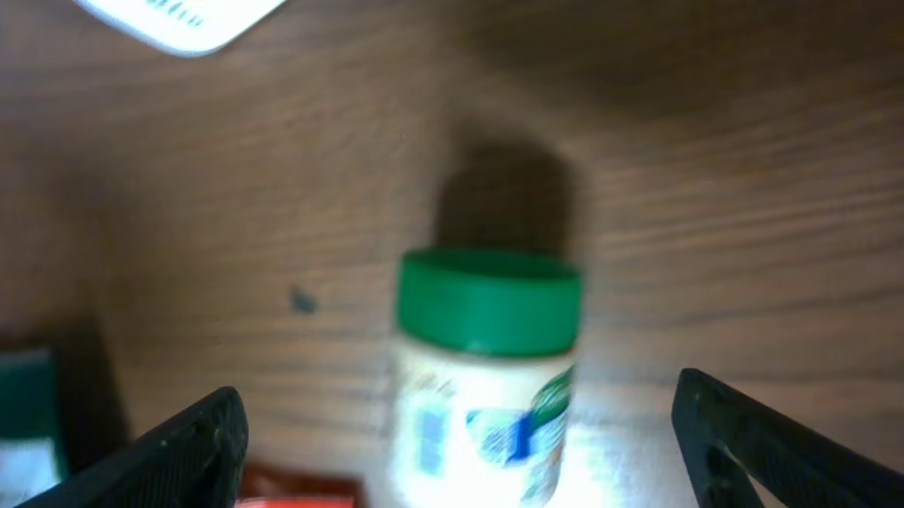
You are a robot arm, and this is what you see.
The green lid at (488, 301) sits 4.6 centimetres from the gripper's fingertips.
